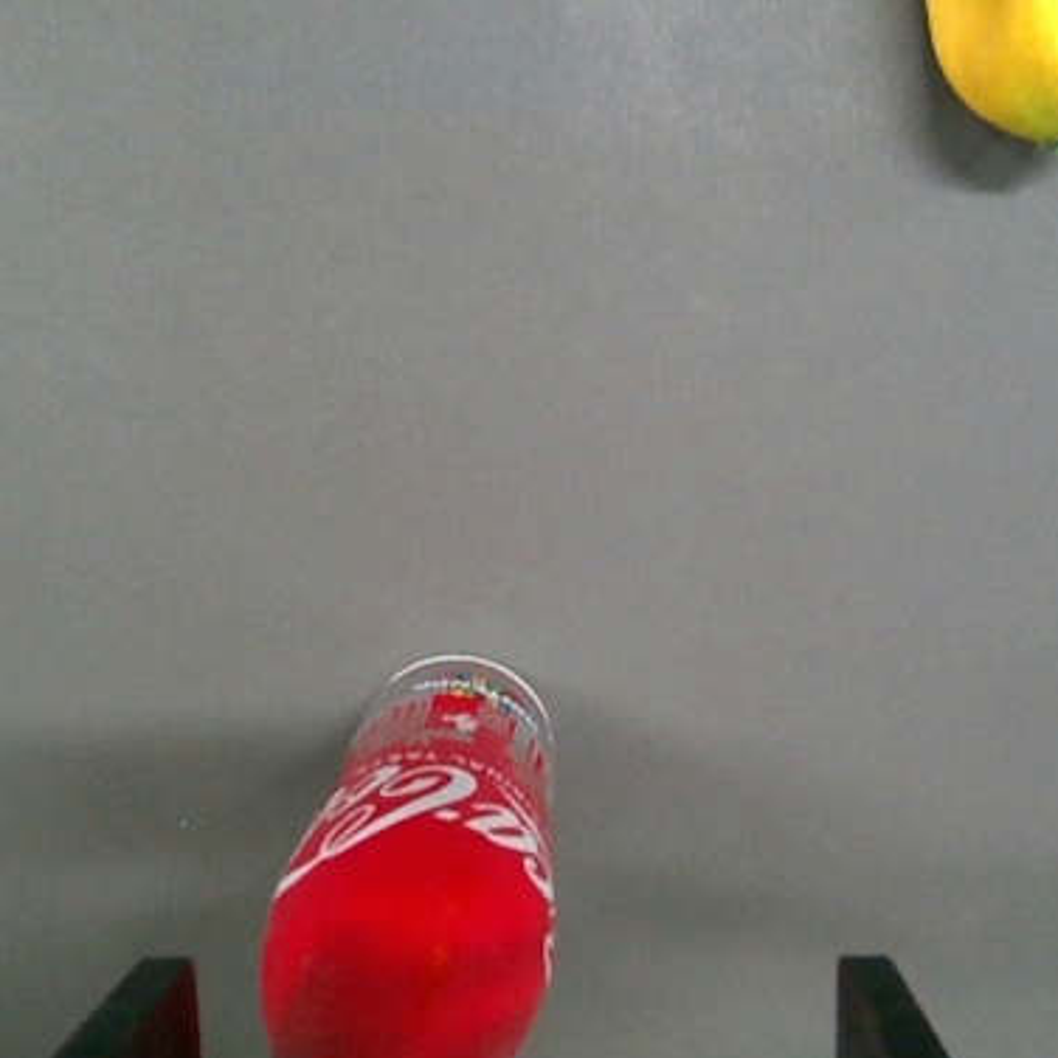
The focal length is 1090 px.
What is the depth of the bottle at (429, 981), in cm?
17.1
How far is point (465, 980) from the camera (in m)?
0.16
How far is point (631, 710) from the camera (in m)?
0.30
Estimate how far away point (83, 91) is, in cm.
25.9
